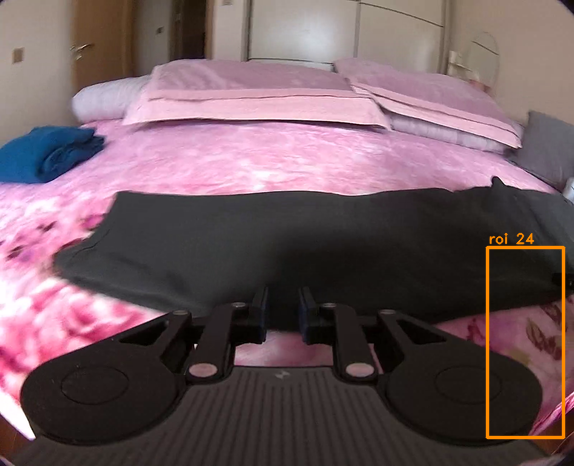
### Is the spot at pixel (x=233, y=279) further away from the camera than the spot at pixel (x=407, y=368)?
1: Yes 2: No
1

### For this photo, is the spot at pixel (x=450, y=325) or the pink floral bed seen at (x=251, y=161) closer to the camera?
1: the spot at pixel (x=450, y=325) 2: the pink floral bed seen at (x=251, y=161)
1

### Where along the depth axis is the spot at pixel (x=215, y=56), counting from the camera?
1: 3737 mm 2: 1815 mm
2

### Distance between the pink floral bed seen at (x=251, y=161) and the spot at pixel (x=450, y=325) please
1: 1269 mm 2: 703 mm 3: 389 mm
3

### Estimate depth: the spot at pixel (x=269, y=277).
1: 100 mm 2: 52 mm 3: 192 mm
3

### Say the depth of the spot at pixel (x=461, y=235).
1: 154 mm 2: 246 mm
2

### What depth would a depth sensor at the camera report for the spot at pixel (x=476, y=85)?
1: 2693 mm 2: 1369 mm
2

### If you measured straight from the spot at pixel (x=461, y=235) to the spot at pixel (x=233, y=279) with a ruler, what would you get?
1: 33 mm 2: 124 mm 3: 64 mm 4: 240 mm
4

